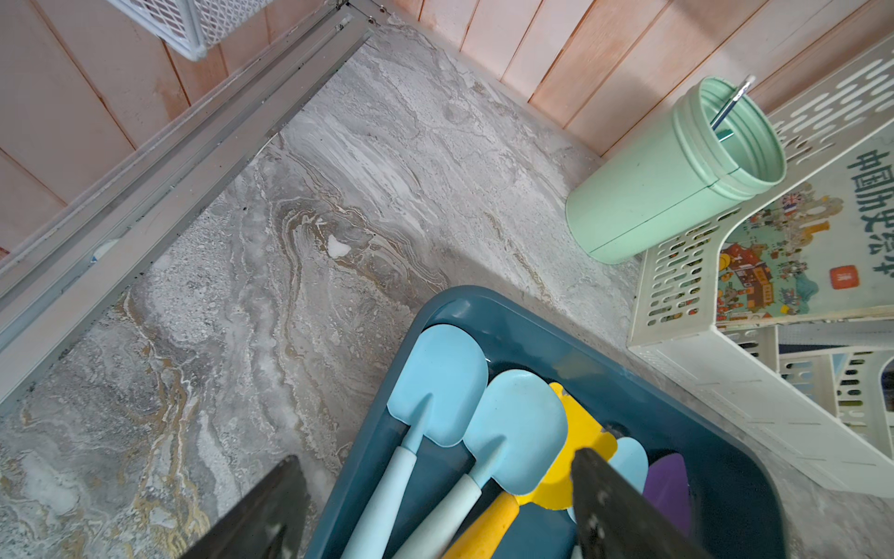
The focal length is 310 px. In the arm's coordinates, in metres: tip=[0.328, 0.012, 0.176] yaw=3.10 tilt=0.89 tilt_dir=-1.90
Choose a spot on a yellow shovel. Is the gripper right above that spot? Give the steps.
Yellow shovel: at (479, 540)
Going straight down, the gripper lands at: (368, 435)
Error right in the image ≈ 0.078 m
Error up in the image ≈ -0.063 m
Image right, in the arm's axes = (cos(yaw), sin(yaw)) = (cos(3.10), sin(3.10)) = (-0.999, 0.042)
Image up, in the arm's axes = (-sin(yaw), cos(yaw)) = (-0.042, -0.999)
Move = error right × image right + error up × image up = 0.078 × (-0.999, 0.042) + (-0.063) × (-0.042, -0.999) = (-0.075, 0.066) m
Target = tip + move = (0.328, 0.012) + (-0.075, 0.066) = (0.253, 0.078) m
Distance to move = √((-0.075)² + 0.066²) = 0.100 m
Lined up (within 0.02 m)? 0.100 ≥ 0.02, so no
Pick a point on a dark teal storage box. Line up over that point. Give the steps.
Dark teal storage box: at (737, 515)
Going straight down, the gripper lands at: (368, 435)
Error right in the image ≈ 0.306 m
Error up in the image ≈ -0.061 m
Image right, in the arm's axes = (cos(yaw), sin(yaw)) = (cos(3.10), sin(3.10)) = (-0.999, 0.042)
Image up, in the arm's axes = (-sin(yaw), cos(yaw)) = (-0.042, -0.999)
Move = error right × image right + error up × image up = 0.306 × (-0.999, 0.042) + (-0.061) × (-0.042, -0.999) = (-0.303, 0.074) m
Target = tip + move = (0.328, 0.012) + (-0.303, 0.074) = (0.025, 0.086) m
Distance to move = √((-0.303)² + 0.074²) = 0.312 m
Lined up to begin with (within 0.02 m)? 0.312 ≥ 0.02, so no
